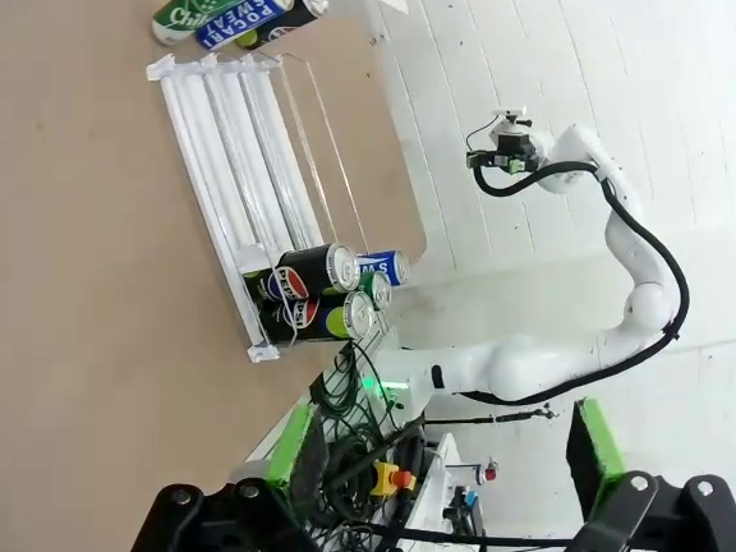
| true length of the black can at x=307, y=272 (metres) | 0.136 |
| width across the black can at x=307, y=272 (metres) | 0.052 |
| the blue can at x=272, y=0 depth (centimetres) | 47.6 |
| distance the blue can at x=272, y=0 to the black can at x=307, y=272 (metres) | 0.327 |
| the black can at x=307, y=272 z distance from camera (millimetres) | 495 |
